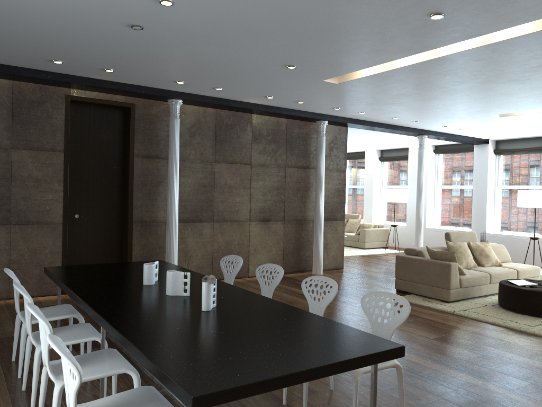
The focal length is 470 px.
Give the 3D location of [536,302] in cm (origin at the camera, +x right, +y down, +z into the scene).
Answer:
(337, 126, 597)

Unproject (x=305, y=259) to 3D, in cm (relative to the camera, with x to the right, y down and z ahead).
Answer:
(66, 108, 905)

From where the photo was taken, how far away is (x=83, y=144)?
22.7ft

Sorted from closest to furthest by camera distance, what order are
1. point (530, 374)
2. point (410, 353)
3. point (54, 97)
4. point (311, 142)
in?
point (530, 374)
point (410, 353)
point (54, 97)
point (311, 142)

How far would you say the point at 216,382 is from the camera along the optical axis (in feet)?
6.20

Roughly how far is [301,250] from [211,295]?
604 centimetres

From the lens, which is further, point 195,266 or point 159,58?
point 195,266

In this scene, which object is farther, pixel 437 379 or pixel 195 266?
pixel 195 266

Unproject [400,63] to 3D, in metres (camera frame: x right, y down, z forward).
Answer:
(1.50, -1.62, 5.42)

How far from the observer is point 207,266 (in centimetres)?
788

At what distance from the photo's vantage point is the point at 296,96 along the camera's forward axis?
7.19 meters

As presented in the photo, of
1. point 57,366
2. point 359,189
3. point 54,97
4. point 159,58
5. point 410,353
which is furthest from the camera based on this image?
point 359,189

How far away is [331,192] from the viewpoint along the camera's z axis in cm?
937

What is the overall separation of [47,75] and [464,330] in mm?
5986

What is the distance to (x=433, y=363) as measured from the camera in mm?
4269

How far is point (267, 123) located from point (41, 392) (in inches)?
248

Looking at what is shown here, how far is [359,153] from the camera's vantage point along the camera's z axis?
51.9ft

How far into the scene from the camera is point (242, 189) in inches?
323

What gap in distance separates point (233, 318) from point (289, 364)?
82 centimetres

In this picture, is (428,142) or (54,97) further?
(428,142)

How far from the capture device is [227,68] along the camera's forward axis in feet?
18.5

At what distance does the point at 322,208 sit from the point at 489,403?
18.4 ft

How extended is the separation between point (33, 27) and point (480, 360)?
5207 mm
